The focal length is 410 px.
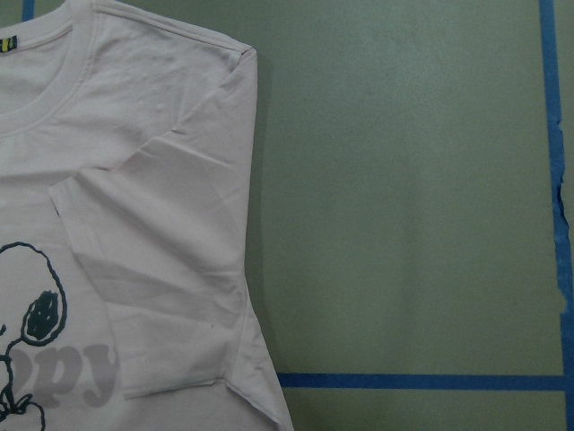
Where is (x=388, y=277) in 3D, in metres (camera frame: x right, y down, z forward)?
(0.070, 0.044, 0.288)

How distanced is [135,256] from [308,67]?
0.619 feet

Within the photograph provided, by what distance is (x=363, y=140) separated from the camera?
299 mm

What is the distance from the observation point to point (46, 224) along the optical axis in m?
0.315

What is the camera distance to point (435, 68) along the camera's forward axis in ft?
0.984

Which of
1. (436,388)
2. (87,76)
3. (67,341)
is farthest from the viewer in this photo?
(87,76)

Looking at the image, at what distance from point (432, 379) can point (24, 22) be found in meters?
0.412

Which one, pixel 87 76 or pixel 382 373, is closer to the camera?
pixel 382 373

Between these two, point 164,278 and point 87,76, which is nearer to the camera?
point 164,278

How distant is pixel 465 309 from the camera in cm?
28.1

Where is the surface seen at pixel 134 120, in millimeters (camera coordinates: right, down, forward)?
(-118, -71, 317)

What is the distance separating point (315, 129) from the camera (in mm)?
304

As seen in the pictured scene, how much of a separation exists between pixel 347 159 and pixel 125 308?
193 mm

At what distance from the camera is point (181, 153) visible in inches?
12.22

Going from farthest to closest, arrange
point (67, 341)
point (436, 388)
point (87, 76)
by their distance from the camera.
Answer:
point (87, 76)
point (67, 341)
point (436, 388)

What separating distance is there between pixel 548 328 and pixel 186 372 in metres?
0.247

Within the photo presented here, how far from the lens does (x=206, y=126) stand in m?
0.311

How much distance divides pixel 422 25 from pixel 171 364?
30.3cm

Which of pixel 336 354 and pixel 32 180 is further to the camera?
pixel 32 180

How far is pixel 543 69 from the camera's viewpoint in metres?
0.292

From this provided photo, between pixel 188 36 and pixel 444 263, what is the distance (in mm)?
254

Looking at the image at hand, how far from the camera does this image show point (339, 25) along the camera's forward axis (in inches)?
12.20

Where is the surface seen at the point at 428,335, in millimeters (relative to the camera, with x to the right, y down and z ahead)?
(95, 82, 281)
